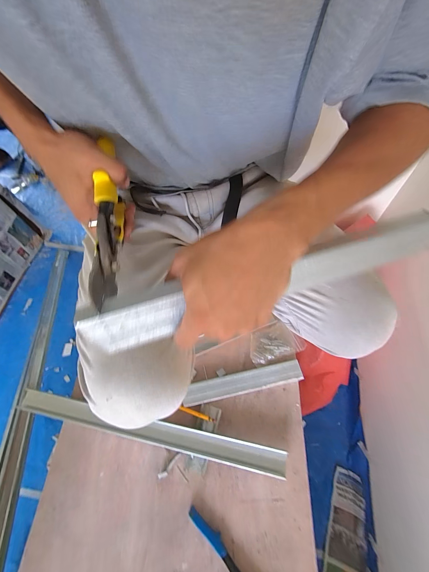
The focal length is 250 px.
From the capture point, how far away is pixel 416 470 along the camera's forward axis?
788 mm

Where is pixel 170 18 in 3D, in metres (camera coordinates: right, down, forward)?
(-0.029, -0.176, 0.162)

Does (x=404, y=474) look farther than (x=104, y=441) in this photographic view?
Yes

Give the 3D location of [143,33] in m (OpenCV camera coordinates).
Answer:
(-0.051, -0.179, 0.175)

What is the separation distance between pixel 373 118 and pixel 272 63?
10.5 centimetres

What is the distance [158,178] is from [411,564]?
1261 mm

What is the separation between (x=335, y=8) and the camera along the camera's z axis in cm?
16.9

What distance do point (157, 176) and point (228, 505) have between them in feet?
2.195

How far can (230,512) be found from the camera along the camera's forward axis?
20.76 inches

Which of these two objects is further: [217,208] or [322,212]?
[217,208]

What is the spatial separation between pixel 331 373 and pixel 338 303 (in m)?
0.945

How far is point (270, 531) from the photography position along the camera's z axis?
1.660 ft

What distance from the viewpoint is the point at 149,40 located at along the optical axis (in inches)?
7.03

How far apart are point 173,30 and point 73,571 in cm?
86.2

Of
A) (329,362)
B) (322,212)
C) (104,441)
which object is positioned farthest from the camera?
(329,362)

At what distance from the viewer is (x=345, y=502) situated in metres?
1.033

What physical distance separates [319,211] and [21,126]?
0.314m

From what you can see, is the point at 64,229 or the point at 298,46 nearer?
the point at 298,46

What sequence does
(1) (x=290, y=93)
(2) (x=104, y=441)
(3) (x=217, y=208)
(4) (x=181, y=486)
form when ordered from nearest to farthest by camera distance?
(1) (x=290, y=93) → (3) (x=217, y=208) → (4) (x=181, y=486) → (2) (x=104, y=441)

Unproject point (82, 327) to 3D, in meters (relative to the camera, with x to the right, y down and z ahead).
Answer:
(-0.102, 0.032, 0.190)

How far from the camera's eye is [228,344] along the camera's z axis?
2.311 ft

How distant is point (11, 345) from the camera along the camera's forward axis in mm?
1534

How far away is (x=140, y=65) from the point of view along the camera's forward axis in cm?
20.0
